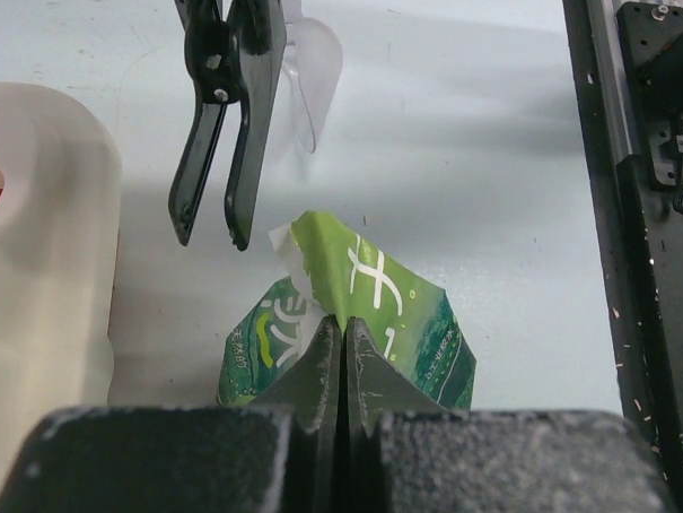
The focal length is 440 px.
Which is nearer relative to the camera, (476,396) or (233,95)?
(233,95)

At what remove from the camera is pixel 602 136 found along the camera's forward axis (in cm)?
39.9

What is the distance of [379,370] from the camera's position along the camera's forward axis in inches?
3.78

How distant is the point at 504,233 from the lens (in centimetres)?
35.2

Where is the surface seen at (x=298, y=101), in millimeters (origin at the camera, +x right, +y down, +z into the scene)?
(-36, -131, 374)

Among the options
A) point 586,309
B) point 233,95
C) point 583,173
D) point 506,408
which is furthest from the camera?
point 583,173

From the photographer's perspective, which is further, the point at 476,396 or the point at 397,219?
the point at 397,219

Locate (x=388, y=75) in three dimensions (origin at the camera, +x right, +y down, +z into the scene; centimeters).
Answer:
(4.2, -15.9, 38.9)

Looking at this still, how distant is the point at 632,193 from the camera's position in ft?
1.232

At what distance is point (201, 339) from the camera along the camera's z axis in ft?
1.018

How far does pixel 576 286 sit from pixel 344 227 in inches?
10.20

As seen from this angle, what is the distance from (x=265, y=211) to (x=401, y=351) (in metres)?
0.196

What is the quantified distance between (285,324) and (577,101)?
0.366 meters

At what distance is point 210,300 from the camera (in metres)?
0.319

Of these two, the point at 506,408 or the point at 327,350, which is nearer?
the point at 327,350

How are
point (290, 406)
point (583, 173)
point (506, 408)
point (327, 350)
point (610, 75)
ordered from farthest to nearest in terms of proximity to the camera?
point (610, 75) → point (583, 173) → point (506, 408) → point (327, 350) → point (290, 406)

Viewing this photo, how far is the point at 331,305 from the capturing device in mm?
148

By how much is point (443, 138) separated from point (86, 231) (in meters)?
0.278

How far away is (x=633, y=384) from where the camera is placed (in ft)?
1.101

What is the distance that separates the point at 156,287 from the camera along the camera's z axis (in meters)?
0.319

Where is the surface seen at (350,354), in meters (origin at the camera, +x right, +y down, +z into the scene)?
(0.002, 0.024, 0.107)

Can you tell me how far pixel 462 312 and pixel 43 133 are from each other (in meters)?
0.281

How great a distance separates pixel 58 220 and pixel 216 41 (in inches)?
5.36
